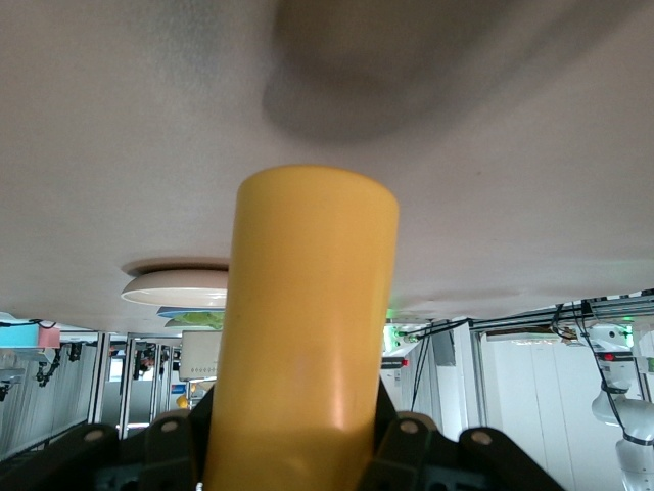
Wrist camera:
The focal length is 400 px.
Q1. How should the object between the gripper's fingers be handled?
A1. It should be gripped firmly but gently around its smooth, rounded sides so that it does not slip.

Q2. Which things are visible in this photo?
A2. A yellow cylindrical object, black gripper fingers, a pale bowl-like dish, a light-coloured surface, cables, metal framing and a white robot arm are visible.

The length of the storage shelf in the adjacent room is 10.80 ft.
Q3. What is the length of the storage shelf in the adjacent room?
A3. 10.80 ft

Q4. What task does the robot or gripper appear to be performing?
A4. Grasping or moving a cylindrical object

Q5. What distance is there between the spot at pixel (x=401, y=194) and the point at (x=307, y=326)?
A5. 6.3 inches

